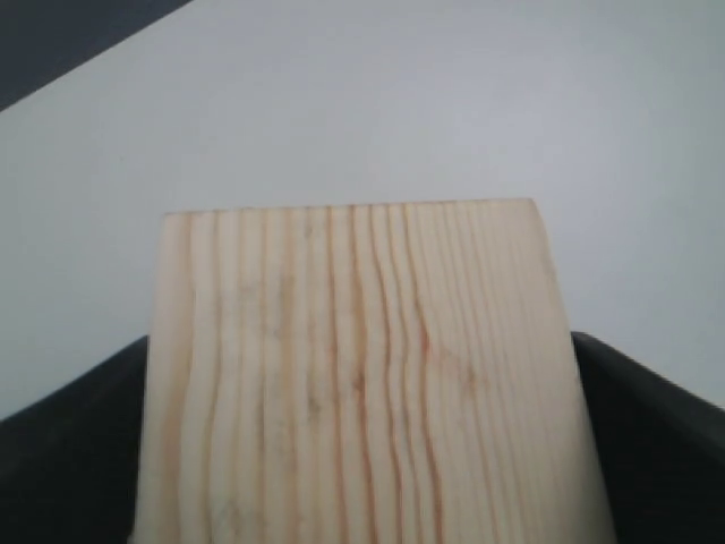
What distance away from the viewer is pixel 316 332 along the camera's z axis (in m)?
0.09

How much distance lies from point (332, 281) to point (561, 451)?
0.05 metres

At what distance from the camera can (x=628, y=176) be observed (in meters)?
0.28

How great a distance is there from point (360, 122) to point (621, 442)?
24.3 cm

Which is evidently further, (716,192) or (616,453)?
(716,192)

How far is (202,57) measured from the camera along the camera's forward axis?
332 millimetres

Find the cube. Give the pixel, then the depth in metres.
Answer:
(364, 373), 0.090 metres

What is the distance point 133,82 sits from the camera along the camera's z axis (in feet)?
1.09

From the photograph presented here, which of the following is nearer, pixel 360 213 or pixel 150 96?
pixel 360 213

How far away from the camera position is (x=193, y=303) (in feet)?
0.31

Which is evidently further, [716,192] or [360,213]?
[716,192]

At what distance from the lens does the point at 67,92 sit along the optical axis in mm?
335

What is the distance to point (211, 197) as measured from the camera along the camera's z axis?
303 mm

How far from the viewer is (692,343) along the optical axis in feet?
0.83

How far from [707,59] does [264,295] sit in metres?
0.30

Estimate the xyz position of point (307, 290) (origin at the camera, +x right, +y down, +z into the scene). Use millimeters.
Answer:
(-9, 8, 96)

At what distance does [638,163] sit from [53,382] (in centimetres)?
31.2

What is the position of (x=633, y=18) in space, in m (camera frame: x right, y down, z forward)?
(0.149, -0.124, 0.307)
